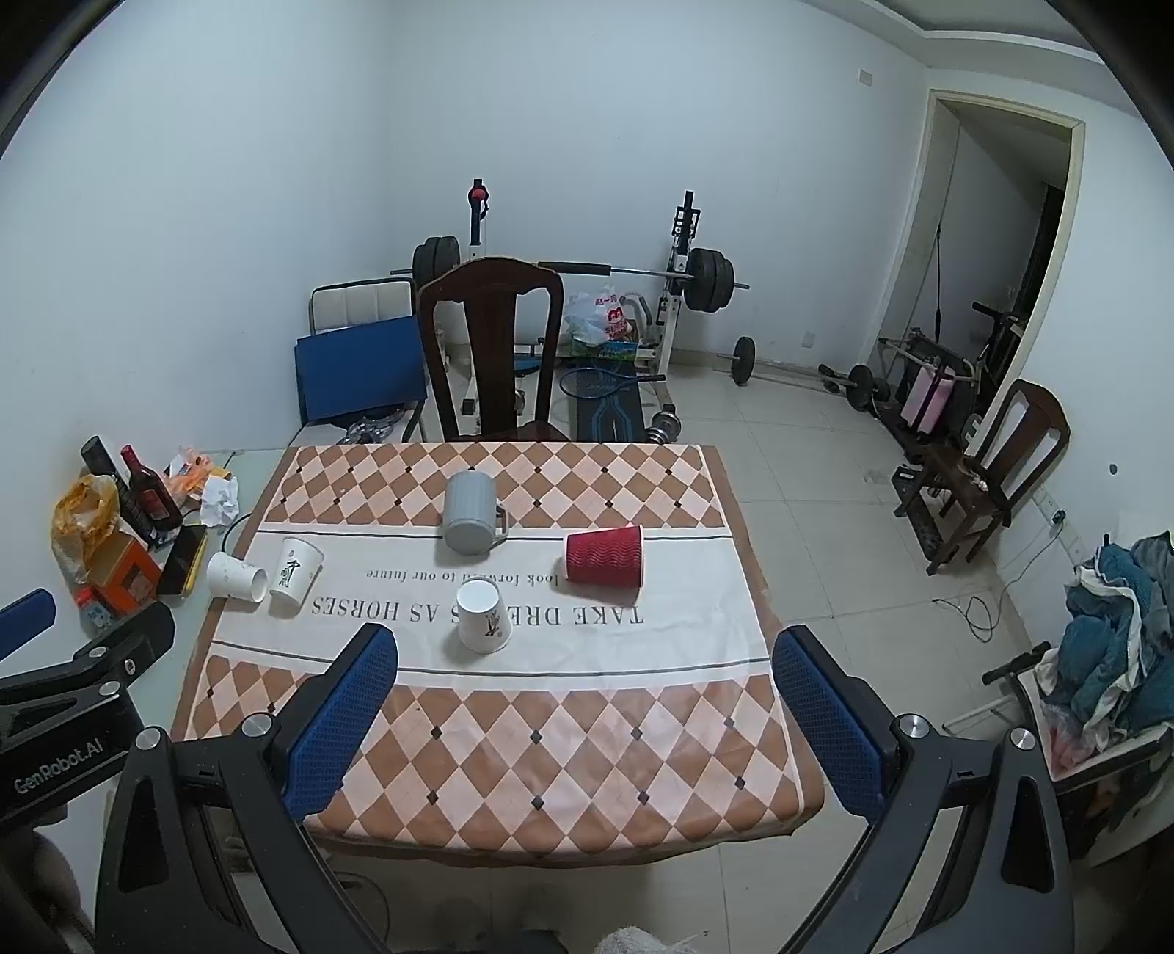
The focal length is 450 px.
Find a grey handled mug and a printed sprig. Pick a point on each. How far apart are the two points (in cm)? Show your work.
Grey handled mug: at (472, 513), depth ≈ 64.3 cm
Printed sprig: at (483, 616), depth ≈ 52.1 cm
Gap across the image ≈ 12.5 cm
Depth gap = 64.3 - 52.1 = 12.2 cm
Total distance = sqrt(gap across the image^2 + depth gap^2) = sqrt(12.5^2 + 12.2^2) = 17.5 cm
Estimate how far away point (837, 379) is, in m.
2.714
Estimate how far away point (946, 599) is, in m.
1.520
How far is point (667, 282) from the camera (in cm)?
213.9
